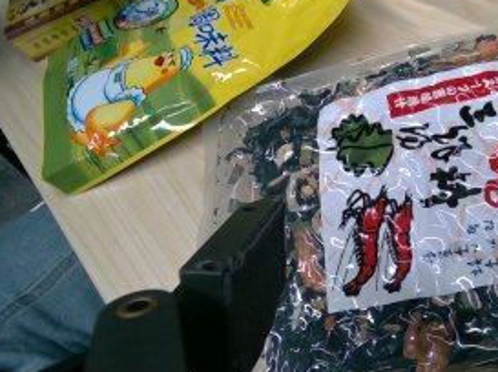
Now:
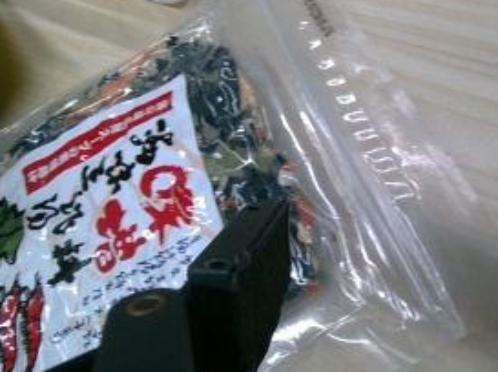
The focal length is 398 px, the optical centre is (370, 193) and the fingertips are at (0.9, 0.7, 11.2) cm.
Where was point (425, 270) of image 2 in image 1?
out of view
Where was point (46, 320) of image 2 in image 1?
[416, 237]
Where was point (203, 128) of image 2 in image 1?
out of view
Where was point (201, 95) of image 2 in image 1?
out of view
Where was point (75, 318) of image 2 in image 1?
[458, 243]
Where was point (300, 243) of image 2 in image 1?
out of view
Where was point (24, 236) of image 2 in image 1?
[394, 152]
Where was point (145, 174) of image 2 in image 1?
out of view
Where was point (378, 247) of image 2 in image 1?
out of view
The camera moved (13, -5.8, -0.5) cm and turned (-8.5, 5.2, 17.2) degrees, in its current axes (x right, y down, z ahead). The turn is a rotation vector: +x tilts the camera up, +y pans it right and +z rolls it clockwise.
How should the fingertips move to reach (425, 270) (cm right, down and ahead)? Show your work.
Same point in image 1: out of view, so can't triangulate
Depth ~ 13.2 cm
Right of the camera = (x - centre x) * depth / focal length = (425 - 370) * 13.2 / 398 = 1.8 cm
Down from the camera = (y - centre y) * depth / focal length = (270 - 193) * 13.2 / 398 = 2.6 cm
Offset = (right, down, depth) - fingertips = (1.8, 2.6, 13.2) - (0.9, 0.7, 11.2) = (0.9, 1.9, 2.0) cm
Between the fingers? no
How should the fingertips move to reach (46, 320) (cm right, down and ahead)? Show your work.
Same point in image 1: (416, 237)
Lens distortion: small
Without the rotation = (416, 237) rotated by (8.5, -5.2, -17.2) degrees = (382, 168)
Parallax in x = 382 - 46 = 336 px
Pixels from centre = 382 - 370 = 12 px
Depth = (focal length * move right - pixels from centre * move ahead) / parallax = (398 * 13 - 12 * (-0.5)) / 336 = (5174 - (-6)) / 336 = 5180 / 336 = 15.4 cm
Right of the camera ~ -12.7 cm
Down from the camera ~ 5.0 cm
Offset = (right, down, depth) - fingertips = (-12.7, 5.0, 15.4) - (0.9, 0.7, 11.2) = (-13.6, 4.3, 4.2) cm
Between the fingers? no
